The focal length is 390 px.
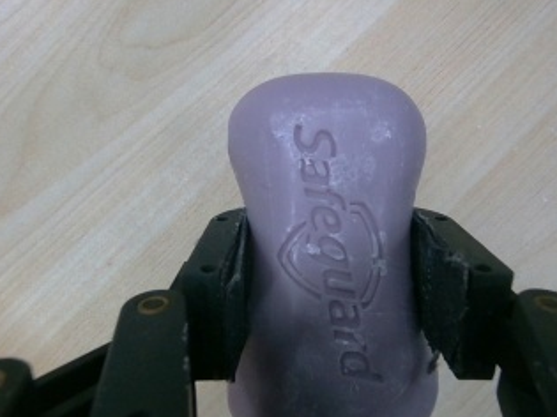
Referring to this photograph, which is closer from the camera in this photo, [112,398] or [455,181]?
[112,398]

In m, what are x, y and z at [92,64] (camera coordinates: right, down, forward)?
(-0.078, -0.061, 0.165)

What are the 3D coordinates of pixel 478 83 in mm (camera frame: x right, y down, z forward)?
(88, -55, 164)

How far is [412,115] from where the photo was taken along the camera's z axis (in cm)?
8.2

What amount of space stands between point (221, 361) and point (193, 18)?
0.481ft

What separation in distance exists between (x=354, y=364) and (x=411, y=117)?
54mm

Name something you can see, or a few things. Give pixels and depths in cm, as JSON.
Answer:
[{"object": "counter", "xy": [55, 131], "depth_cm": 16.4}]

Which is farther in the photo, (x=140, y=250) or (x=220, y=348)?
(x=140, y=250)

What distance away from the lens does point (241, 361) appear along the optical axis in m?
0.088

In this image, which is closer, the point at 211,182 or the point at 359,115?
the point at 359,115

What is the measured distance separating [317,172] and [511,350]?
4.8cm

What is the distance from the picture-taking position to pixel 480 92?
164 mm

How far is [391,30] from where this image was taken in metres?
0.165

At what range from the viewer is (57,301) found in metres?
0.160

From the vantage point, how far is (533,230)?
160mm

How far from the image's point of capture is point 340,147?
7.7 centimetres

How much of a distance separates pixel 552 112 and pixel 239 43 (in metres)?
0.141

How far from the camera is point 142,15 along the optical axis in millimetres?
166
